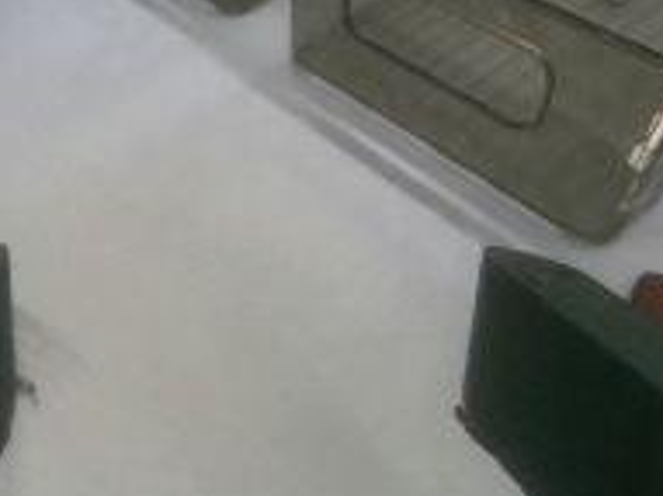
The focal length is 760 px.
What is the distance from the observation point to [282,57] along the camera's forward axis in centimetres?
33.6

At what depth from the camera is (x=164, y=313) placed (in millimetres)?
248

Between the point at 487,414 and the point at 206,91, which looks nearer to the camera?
the point at 487,414

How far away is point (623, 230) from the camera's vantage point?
281 millimetres

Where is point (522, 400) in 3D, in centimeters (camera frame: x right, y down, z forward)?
(2.2, 1.8, 9.6)

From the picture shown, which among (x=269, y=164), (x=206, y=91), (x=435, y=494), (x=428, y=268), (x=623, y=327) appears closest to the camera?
(x=623, y=327)

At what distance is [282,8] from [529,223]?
15.8 centimetres

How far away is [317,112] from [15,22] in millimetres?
160

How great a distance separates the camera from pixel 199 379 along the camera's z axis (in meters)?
0.23

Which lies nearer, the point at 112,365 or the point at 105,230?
the point at 112,365

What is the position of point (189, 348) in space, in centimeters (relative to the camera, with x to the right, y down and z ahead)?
(-4.6, 3.3, 24.1)

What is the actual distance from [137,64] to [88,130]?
4.6 cm

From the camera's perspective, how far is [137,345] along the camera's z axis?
0.24m

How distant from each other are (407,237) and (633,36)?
15.0 cm

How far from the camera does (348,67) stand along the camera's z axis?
30.8cm

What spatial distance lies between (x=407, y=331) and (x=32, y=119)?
0.584ft

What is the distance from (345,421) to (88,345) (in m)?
0.09

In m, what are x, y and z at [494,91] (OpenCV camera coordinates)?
(0.061, -0.061, 0.312)

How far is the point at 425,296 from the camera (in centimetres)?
25.9

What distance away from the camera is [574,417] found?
0.287ft

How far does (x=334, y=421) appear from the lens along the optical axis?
0.23 meters

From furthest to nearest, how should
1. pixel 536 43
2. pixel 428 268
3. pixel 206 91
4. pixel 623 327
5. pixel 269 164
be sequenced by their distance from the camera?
pixel 206 91, pixel 269 164, pixel 428 268, pixel 536 43, pixel 623 327
